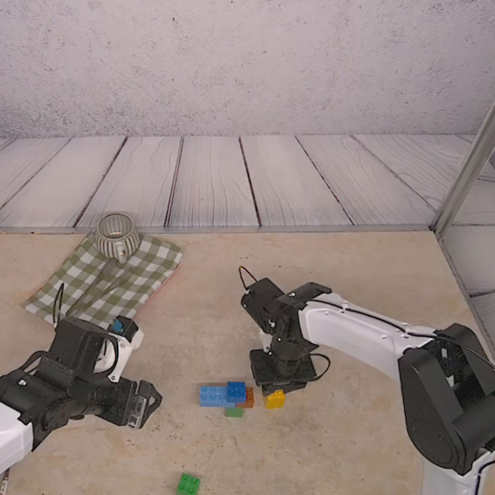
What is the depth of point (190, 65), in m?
0.963
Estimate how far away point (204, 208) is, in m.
1.230
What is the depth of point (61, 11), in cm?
88.8
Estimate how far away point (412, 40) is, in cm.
92.9
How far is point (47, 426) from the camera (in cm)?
56.8
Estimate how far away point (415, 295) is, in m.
1.112
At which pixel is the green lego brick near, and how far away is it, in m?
(188, 487), 0.812 m
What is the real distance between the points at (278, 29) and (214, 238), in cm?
48.6
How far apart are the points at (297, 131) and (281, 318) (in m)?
0.523
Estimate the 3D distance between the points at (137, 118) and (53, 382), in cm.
62.7
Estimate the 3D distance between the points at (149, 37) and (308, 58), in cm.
30.2
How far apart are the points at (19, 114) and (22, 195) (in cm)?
22.0
